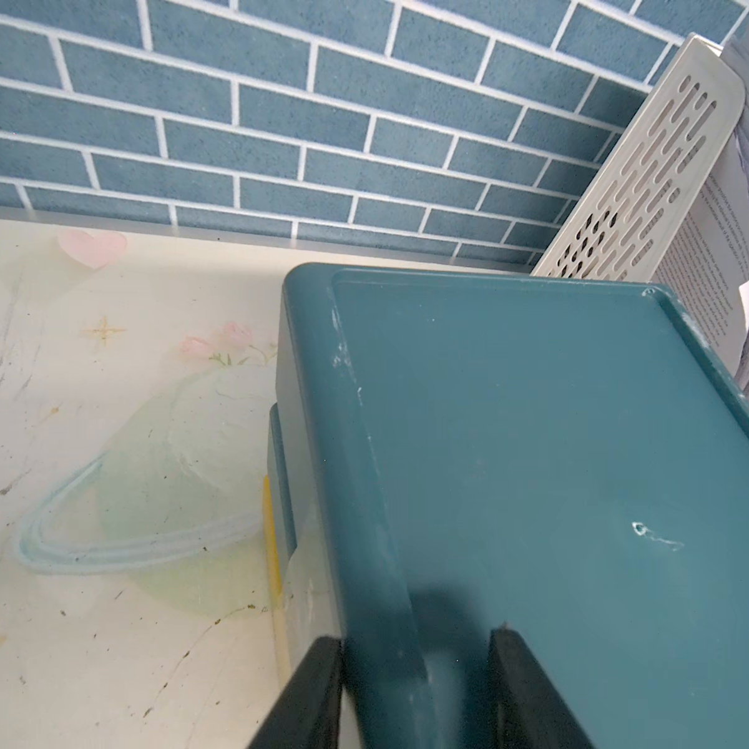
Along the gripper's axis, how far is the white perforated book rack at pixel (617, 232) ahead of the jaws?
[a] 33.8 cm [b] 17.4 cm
a
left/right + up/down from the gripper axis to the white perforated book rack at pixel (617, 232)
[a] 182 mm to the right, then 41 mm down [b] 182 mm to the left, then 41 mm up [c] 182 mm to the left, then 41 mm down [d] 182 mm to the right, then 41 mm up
d
